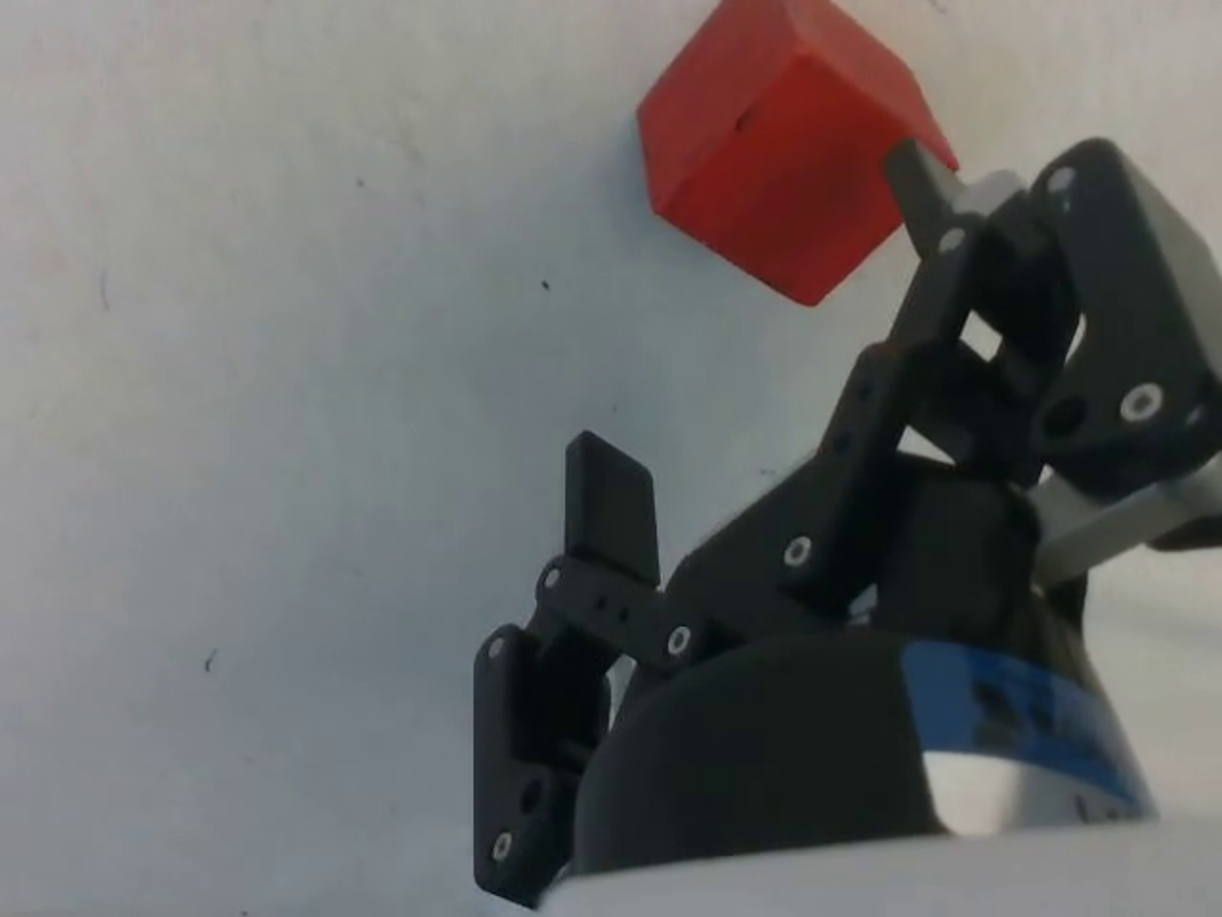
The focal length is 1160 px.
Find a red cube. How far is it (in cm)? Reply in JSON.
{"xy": [774, 119], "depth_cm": 24.3}
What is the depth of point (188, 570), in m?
0.408
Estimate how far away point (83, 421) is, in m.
0.358
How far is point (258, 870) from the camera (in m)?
0.560
